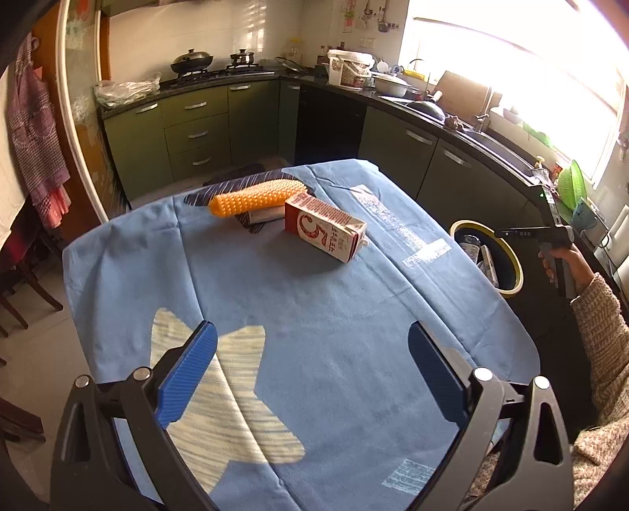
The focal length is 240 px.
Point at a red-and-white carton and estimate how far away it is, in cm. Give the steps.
Location: (324, 228)
Edges: (284, 205), (361, 246)
Apparent size = √((361 - 284)² + (246 - 205)²) = 87 px
Real size ≈ 12.0 cm
Distance = focal length × real size / apparent size = 240 × 12.0 / 87 = 33.1 cm
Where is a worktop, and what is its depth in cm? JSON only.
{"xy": [315, 315], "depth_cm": 27.5}
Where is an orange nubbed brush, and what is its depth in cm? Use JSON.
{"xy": [256, 197], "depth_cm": 32.2}
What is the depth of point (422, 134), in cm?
79.1
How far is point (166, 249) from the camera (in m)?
0.314
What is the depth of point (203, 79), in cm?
119.9
